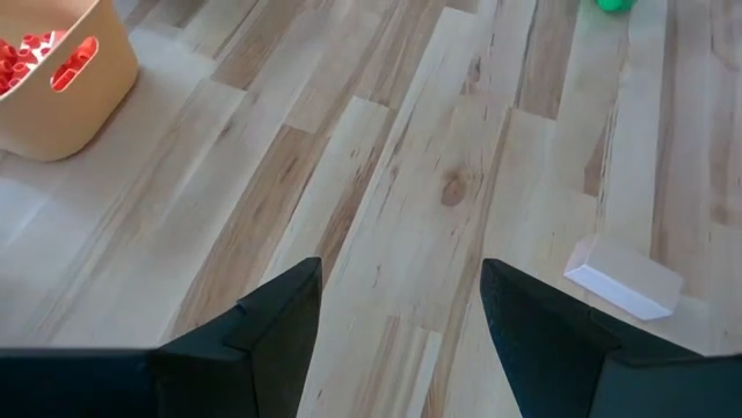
Panning which way, right or left, would carry the block at (609,268) out of view before it ever reaches the centre?

left

To move the block at (609,268) to the centre of the picture, should it be slid right or left?

left

Between saying the orange bin at (52,121) is on the photo's right and saying it is on the photo's left, which is the mistake, the first or the second?

the first

